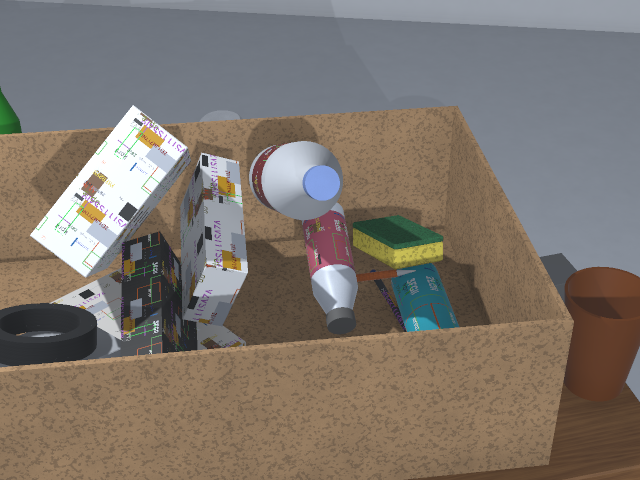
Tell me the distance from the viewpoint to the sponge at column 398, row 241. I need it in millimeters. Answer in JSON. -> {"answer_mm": 1085}
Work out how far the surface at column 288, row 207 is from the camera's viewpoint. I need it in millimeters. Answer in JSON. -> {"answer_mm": 964}
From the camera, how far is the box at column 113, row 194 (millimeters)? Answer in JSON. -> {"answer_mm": 909}
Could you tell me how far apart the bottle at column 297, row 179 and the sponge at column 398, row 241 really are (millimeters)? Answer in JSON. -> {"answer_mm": 207}
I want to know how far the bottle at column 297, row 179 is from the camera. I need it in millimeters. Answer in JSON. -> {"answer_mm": 915}
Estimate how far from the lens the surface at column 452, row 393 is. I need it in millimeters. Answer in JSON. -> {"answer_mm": 879}
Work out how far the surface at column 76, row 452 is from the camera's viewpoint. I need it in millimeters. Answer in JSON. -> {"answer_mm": 859}
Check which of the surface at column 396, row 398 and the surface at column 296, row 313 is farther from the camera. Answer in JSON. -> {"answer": "surface at column 296, row 313"}
